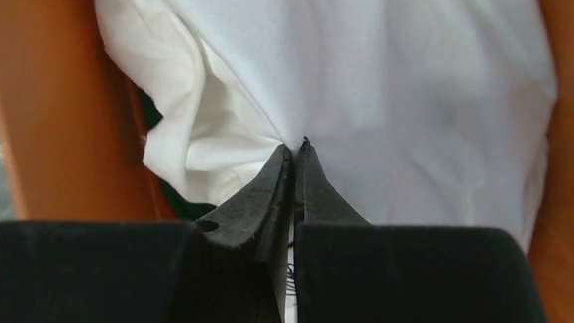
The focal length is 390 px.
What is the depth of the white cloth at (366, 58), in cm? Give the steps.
Physical size ≈ 23.3 cm
Opposite edges: (113, 58), (550, 58)
Size in the image = 550 - 113 = 437 px
Depth = focal length · physical size / size in the image = 390 · 23.3 / 437 = 20.8 cm
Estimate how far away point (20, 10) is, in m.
0.17
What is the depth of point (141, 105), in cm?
23.8
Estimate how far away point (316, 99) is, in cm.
17.6
